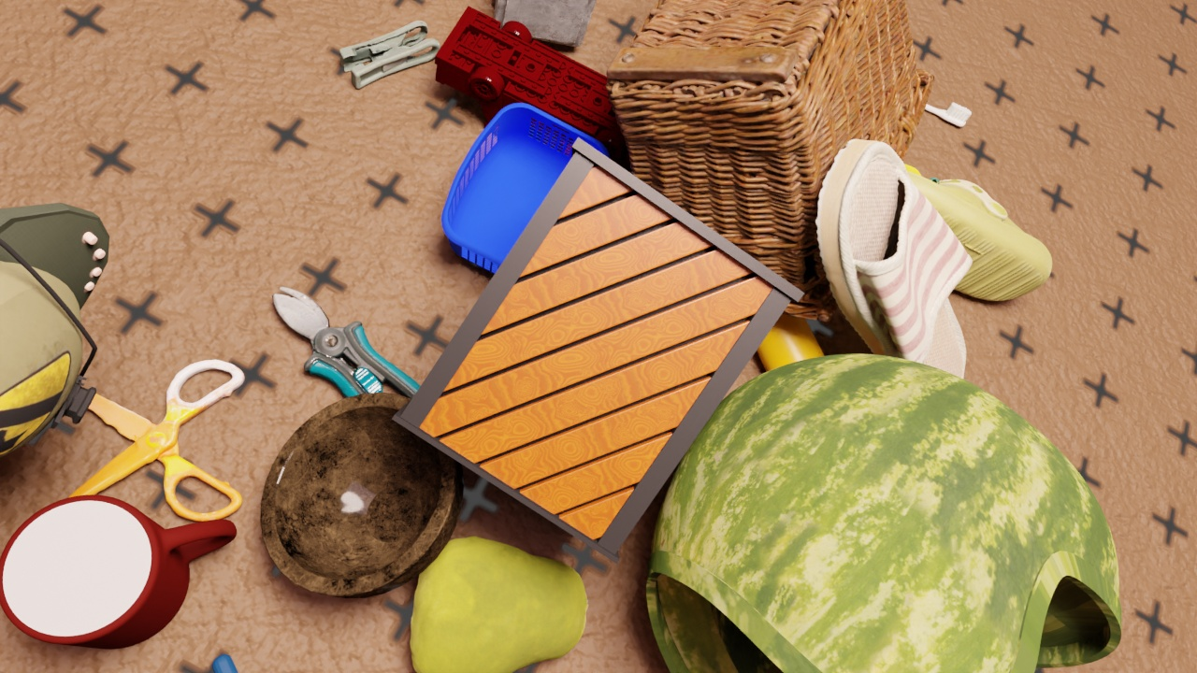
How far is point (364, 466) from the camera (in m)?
0.491
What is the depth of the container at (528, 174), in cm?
61.4
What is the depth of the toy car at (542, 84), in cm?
65.7
